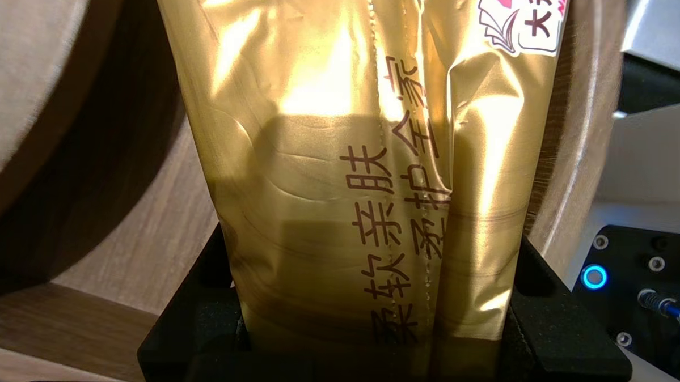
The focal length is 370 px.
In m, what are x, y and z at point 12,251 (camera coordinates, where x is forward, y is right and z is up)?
(0.207, -0.187, -0.035)

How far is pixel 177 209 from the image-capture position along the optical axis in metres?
0.22

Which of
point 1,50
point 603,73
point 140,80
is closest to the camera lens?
point 1,50

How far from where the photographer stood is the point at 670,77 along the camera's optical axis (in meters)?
0.25

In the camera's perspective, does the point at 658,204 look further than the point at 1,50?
Yes

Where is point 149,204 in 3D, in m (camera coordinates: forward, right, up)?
(0.218, -0.113, -0.008)

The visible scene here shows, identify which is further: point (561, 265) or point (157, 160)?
point (157, 160)

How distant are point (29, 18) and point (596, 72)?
0.20 meters

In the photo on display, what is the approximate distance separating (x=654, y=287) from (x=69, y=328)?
37.1 cm

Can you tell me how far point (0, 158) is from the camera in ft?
0.37

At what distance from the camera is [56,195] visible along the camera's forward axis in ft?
0.68

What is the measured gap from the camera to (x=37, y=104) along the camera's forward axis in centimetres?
11.1

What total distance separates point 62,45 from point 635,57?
1.026ft

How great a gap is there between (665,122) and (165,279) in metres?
0.27

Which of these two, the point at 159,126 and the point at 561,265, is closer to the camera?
the point at 561,265

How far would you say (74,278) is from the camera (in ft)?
0.70

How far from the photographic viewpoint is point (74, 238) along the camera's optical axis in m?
0.21

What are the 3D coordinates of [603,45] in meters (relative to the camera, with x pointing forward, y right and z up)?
(0.148, 0.104, 0.058)

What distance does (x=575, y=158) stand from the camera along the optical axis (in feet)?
0.49

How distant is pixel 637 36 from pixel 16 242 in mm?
399

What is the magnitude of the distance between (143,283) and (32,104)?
5.47 inches

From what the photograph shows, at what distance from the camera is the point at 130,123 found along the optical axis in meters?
0.21

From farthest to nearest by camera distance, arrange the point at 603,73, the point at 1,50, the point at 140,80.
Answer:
the point at 140,80
the point at 603,73
the point at 1,50
